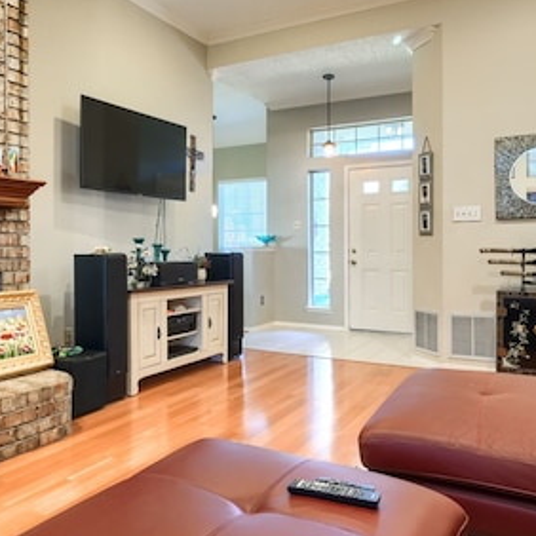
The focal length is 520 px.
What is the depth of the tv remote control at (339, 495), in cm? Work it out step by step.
Edges: (291, 482), (380, 499)
True size across the line of sight ≈ 21.4 cm
Apparent size = √((380 - 291)² + (499 - 482)²) = 91 px
Distance = focal length × true size / apparent size = 520 × 21.4 / 91 = 122.3 cm
